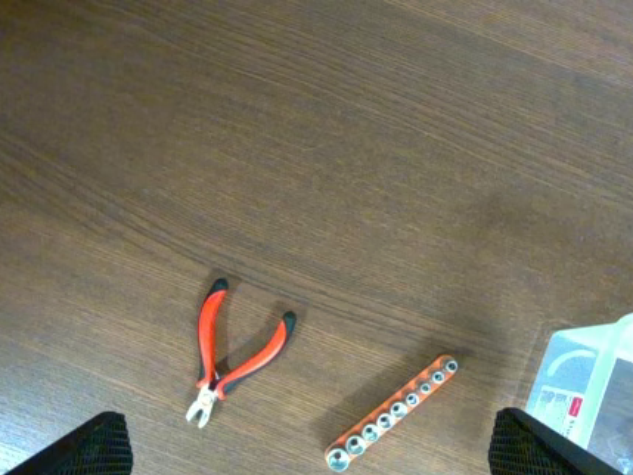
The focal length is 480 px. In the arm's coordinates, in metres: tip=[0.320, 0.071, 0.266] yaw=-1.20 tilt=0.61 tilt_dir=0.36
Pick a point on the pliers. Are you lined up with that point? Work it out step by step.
Pliers: pixel (216, 385)
Spot straight below the gripper: (309, 364)
Offset right in the picture: about -0.070 m
Offset up in the picture: about -0.016 m
Picture right, in the arm's axes = (cos(yaw), sin(yaw)) = (cos(-1.20), sin(-1.20)) = (0.362, -0.932)
Picture up, in the arm's axes = (-sin(yaw), cos(yaw)) = (0.932, 0.362)
Move = offset right * picture right + offset up * picture up = -0.070 * (0.362, -0.932) + (-0.016) * (0.932, 0.362) = (-0.040, 0.059) m
New position = tip + move = (0.320, 0.071) + (-0.040, 0.059) = (0.280, 0.130) m
Length of the move = sqrt((-0.040)^2 + 0.059^2) = 0.071 m
Lined up (within 0.02 m)? 0.071 >= 0.02, so no
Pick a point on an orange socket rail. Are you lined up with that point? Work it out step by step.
Orange socket rail: pixel (409, 397)
Spot straight below the gripper: (309, 364)
Offset right in the picture: about 0.075 m
Offset up in the picture: about -0.024 m
Picture right, in the arm's axes = (cos(yaw), sin(yaw)) = (cos(-1.20), sin(-1.20)) = (0.362, -0.932)
Picture up, in the arm's axes = (-sin(yaw), cos(yaw)) = (0.932, 0.362)
Move = offset right * picture right + offset up * picture up = 0.075 * (0.362, -0.932) + (-0.024) * (0.932, 0.362) = (0.005, -0.079) m
New position = tip + move = (0.320, 0.071) + (0.005, -0.079) = (0.325, -0.008) m
Length of the move = sqrt(0.005^2 + (-0.079)^2) = 0.079 m
Lined up (within 0.02 m)? 0.079 >= 0.02, so no
